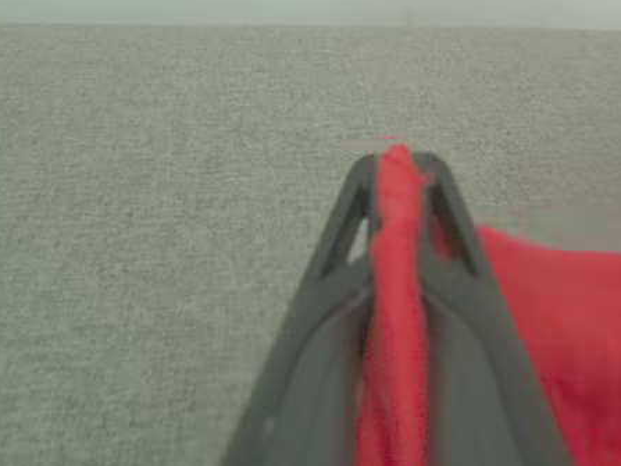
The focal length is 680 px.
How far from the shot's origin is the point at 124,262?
0.19 meters

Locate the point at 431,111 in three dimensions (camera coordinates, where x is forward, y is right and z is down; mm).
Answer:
(251, 46, -46)

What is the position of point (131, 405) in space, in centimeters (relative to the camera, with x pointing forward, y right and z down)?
(15.6, -3.9, 3.7)

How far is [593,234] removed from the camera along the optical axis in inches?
7.88

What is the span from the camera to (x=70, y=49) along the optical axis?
289 millimetres

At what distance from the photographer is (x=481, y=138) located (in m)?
0.24

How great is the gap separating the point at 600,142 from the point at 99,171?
0.569 ft

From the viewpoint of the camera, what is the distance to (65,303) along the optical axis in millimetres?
176

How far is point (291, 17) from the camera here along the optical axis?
1.488ft

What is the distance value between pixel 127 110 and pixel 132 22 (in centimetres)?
23.1

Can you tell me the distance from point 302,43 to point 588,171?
0.457 feet

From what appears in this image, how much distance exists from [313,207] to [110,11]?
30.3cm

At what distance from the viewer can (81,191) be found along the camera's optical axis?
0.21 m

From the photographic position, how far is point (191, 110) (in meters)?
0.24

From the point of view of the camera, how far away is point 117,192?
208mm

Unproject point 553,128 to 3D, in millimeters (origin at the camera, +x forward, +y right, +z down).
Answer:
(245, 91, -39)
